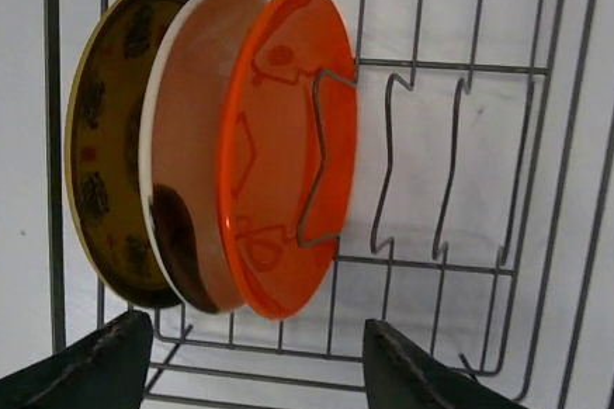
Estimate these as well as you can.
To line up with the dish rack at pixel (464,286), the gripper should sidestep right.
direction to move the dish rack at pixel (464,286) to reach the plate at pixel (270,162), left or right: left
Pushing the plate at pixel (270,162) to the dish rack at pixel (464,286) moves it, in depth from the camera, farther
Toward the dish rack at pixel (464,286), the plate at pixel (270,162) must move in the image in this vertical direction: down.
